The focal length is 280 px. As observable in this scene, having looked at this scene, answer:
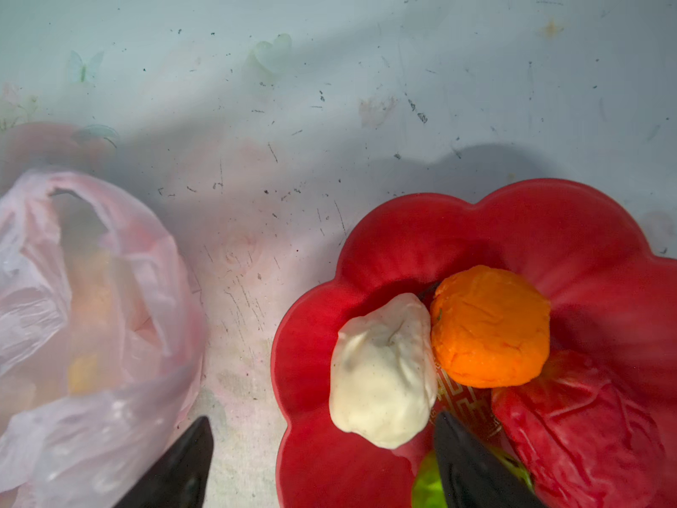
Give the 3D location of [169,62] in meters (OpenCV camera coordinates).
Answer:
(-0.158, -0.166, 0.262)

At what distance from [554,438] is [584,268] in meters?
0.09

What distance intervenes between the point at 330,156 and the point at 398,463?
222 millimetres

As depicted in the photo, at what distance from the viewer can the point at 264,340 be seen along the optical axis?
0.23 meters

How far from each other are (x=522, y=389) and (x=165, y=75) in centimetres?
35.8

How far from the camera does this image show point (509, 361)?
0.473 ft

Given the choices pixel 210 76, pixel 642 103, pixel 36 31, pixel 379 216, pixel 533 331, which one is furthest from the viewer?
pixel 36 31

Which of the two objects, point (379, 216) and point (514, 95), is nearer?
point (379, 216)

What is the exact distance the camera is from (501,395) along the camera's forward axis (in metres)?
0.17

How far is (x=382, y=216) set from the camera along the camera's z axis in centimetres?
17.2

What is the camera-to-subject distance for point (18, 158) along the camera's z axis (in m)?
0.28

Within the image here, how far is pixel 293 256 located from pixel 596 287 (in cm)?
19.5

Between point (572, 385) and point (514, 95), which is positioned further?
point (514, 95)

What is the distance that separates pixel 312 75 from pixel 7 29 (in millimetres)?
344

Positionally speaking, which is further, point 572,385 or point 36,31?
point 36,31

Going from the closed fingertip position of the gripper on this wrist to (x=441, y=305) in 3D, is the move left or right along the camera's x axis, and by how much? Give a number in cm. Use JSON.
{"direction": "right", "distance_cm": 6.6}

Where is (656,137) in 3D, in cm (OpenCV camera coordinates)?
(21.0, -7.3, 20.7)

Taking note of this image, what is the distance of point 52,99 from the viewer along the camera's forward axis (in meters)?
0.28

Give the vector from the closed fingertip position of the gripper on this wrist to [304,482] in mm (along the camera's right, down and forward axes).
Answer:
(-15, 80, 81)

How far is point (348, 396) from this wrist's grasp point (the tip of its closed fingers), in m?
0.07

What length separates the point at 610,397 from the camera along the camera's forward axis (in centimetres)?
14.5

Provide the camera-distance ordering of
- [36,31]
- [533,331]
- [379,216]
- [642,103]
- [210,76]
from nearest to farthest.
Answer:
[533,331], [379,216], [642,103], [210,76], [36,31]

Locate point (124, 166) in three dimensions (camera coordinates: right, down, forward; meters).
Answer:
(-0.201, -0.077, 0.258)

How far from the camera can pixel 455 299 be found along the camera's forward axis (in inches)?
6.17

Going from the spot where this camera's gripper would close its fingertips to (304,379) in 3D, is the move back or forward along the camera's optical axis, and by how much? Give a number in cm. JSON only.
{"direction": "forward", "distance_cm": 9.1}

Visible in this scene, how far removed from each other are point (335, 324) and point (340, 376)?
0.134 ft

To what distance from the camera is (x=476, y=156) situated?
8.66 inches
